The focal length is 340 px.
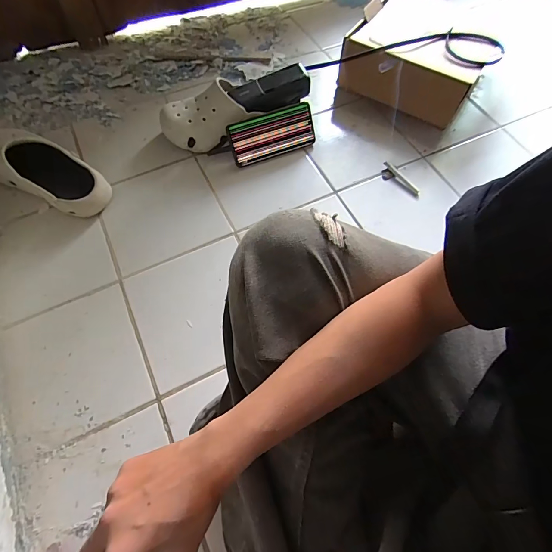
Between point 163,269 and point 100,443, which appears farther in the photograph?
point 163,269

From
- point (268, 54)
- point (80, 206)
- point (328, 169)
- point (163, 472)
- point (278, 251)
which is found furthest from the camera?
point (268, 54)

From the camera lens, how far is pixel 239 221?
1.968 feet

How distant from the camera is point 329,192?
63.1cm

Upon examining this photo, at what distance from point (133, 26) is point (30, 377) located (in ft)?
2.794

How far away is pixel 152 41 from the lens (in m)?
0.837

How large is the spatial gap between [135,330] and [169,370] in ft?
0.268

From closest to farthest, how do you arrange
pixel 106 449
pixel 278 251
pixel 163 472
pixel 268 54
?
1. pixel 163 472
2. pixel 278 251
3. pixel 106 449
4. pixel 268 54

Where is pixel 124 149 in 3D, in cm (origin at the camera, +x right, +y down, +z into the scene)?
(-30.1, -25.1, 67.4)

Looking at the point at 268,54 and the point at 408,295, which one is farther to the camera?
the point at 268,54

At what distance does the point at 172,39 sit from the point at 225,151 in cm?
43.7

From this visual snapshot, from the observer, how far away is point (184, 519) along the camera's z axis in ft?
0.773

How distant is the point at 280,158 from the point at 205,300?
1.072 ft

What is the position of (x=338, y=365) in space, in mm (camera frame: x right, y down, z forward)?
(49, 71, 268)

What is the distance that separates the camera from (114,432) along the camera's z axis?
1.491ft

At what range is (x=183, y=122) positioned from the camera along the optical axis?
0.637 meters

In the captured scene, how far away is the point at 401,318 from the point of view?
0.271m

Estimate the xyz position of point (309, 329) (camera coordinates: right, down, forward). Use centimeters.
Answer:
(3.0, 4.7, 30.4)

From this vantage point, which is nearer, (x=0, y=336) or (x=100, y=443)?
(x=100, y=443)

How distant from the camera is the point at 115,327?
513mm

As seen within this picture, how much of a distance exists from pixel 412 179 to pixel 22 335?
0.703 metres

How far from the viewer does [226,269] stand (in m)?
0.556

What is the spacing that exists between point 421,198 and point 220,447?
548 millimetres
